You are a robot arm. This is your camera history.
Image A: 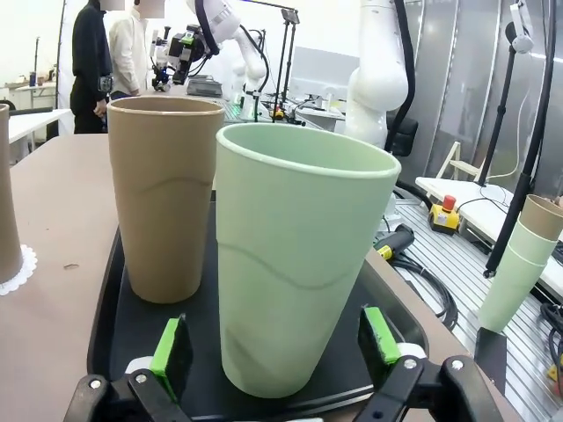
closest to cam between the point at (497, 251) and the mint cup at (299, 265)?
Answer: mint cup at (299, 265)
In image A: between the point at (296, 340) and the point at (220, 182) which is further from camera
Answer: point at (296, 340)
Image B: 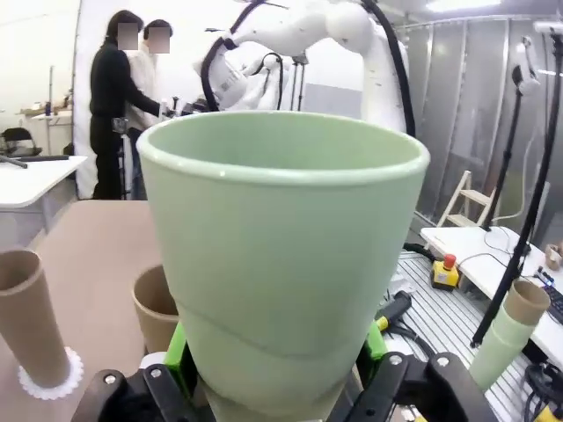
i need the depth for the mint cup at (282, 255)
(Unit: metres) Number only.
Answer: 0.060
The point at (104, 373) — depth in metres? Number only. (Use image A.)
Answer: 0.169
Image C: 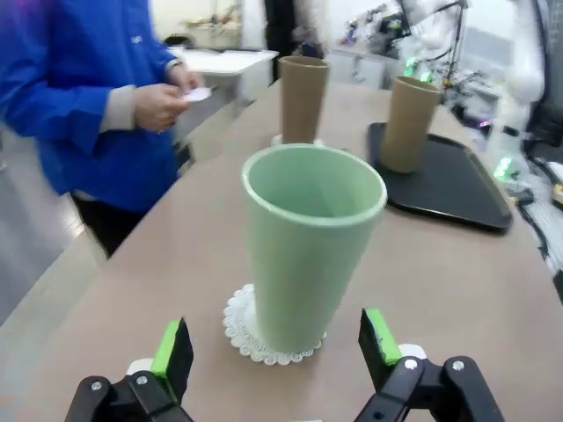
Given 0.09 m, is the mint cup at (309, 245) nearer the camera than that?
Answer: no
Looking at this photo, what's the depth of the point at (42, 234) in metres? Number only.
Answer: 1.608
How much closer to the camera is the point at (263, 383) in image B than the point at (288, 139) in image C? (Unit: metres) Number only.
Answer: 0.474
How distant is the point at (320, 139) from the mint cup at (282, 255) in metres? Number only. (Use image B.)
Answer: 0.066
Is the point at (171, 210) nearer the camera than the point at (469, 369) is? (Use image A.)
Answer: no
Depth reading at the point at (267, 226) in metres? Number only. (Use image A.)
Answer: 0.124
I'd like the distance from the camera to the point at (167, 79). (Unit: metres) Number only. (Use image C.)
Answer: 0.636
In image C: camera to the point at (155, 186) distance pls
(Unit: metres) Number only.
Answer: 0.681
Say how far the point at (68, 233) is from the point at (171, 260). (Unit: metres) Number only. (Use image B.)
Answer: 0.704
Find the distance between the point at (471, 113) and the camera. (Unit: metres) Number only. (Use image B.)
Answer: 2.514
